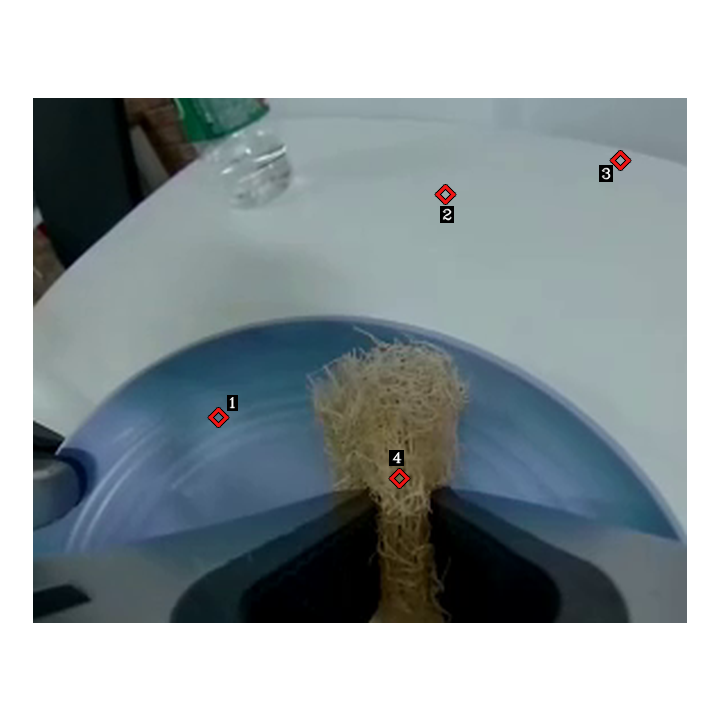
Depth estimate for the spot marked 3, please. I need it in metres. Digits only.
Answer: 0.191
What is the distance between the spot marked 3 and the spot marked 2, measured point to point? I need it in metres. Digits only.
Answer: 0.149
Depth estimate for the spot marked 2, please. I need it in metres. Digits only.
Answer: 0.210
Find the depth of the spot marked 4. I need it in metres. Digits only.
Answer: 0.098
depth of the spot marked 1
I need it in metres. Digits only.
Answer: 0.144
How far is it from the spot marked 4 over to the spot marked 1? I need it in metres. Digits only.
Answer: 0.086
